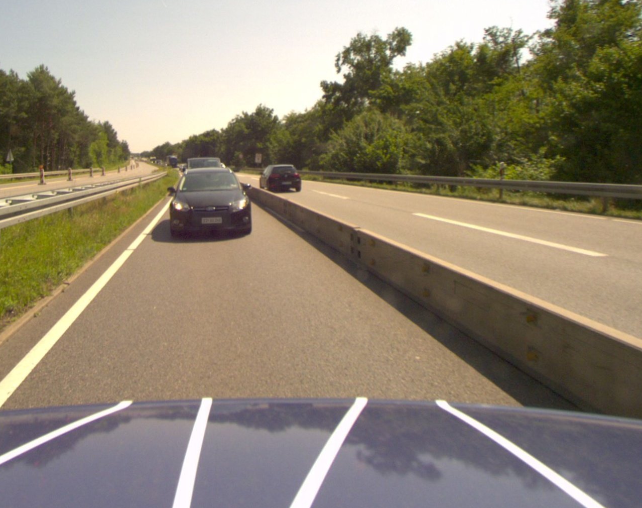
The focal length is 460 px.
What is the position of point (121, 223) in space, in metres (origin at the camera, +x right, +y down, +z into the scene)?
(-4.98, -0.67, 10.67)

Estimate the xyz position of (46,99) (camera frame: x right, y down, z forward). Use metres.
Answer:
(-36.17, -19.86, 51.69)

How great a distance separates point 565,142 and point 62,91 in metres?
61.5

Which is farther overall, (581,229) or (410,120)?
(410,120)

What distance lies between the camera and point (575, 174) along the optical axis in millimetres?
17631

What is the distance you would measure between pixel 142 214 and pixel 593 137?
15.2 m

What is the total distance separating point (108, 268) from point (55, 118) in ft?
193

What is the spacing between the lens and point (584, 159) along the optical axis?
706 inches

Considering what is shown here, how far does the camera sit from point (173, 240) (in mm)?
9537

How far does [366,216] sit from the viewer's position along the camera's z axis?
1425 cm

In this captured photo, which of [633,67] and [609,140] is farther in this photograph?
[609,140]

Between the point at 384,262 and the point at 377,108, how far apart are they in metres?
43.6

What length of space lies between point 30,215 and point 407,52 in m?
57.2

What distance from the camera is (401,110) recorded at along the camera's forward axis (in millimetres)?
46562

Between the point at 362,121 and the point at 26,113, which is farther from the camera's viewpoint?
the point at 26,113

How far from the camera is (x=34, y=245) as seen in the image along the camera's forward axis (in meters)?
6.62

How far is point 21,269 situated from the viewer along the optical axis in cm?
571

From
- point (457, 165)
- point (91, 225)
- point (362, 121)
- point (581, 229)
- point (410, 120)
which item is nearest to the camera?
point (91, 225)

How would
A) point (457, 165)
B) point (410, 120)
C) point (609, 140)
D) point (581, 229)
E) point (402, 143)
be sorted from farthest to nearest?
point (410, 120) → point (402, 143) → point (457, 165) → point (609, 140) → point (581, 229)

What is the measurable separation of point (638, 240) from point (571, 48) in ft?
82.2

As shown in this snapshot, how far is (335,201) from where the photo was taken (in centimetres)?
1945

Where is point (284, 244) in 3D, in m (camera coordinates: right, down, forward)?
(-0.81, -0.21, 9.56)

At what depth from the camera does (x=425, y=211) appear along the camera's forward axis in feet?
50.6
